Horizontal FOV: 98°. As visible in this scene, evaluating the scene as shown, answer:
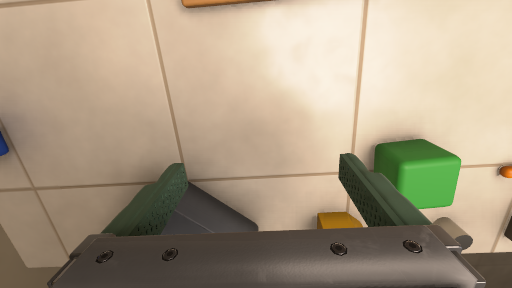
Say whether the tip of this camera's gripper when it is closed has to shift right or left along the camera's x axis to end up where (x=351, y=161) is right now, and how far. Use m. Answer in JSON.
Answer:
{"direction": "right", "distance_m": 0.058}

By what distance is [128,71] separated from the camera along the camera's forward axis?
0.681 ft

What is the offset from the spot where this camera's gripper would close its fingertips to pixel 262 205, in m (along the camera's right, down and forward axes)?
(0.004, 0.052, 0.095)

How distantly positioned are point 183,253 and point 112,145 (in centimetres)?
21.4

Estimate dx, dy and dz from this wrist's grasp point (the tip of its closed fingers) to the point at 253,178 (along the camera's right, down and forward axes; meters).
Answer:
(-0.006, 0.019, 0.083)

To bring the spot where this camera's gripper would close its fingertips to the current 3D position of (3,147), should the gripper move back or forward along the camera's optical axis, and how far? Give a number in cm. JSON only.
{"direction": "forward", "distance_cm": 6.9}

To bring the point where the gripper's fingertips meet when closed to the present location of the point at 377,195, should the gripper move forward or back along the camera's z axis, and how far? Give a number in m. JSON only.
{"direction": "back", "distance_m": 0.054}

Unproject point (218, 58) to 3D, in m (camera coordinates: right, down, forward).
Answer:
(-0.034, -0.077, 0.201)

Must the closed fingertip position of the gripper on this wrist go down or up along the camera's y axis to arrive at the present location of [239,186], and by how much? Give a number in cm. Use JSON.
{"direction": "down", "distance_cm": 2.8}

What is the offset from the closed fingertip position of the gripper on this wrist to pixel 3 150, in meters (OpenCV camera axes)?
(-0.266, -0.012, 0.069)

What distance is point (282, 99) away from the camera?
0.700 ft

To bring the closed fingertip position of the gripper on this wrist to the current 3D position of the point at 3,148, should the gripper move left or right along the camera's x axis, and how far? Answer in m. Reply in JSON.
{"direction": "left", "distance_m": 0.266}

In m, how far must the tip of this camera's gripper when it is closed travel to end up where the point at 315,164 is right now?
0.10

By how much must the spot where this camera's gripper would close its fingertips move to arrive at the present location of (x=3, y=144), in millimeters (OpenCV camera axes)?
(-266, -19, 69)

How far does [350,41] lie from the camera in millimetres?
194

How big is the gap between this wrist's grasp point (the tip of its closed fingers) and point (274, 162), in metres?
0.08

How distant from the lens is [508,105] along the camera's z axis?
0.21m

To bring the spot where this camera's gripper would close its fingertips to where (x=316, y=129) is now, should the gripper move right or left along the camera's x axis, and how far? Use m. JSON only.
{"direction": "right", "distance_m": 0.057}
